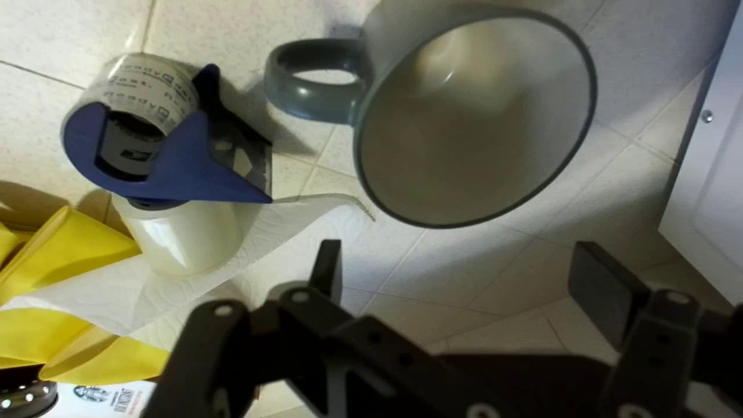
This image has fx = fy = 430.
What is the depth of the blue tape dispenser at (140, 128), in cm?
21.2
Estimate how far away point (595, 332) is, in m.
0.431
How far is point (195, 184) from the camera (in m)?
0.205
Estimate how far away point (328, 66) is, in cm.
19.7
